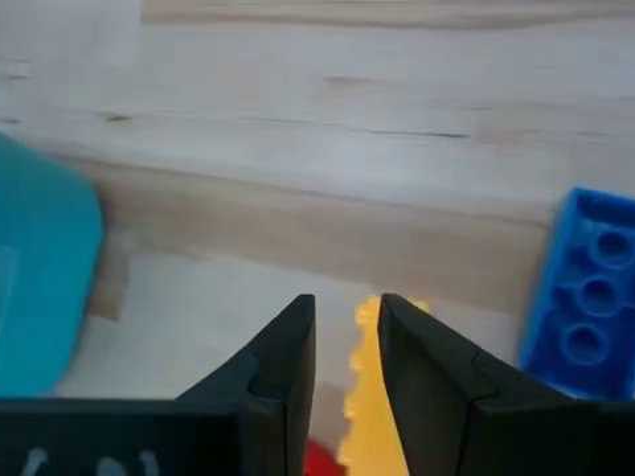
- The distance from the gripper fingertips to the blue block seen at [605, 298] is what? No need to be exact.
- 0.09 m
